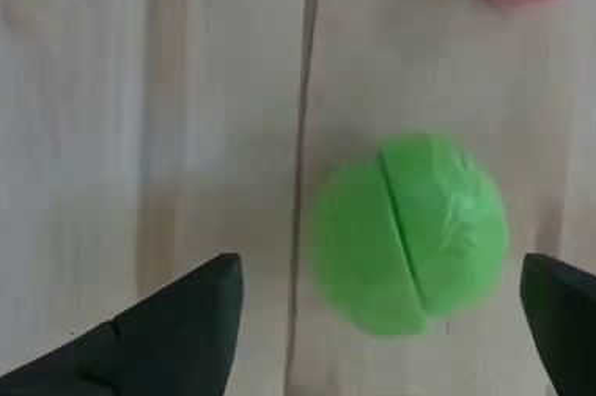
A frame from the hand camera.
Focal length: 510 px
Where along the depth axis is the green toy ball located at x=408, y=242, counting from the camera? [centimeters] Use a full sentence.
The camera is separated from the green toy ball located at x=408, y=242 by 11.7 centimeters.
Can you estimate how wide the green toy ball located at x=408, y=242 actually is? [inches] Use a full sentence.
The physical width of the green toy ball located at x=408, y=242 comes out to 2.0 inches.
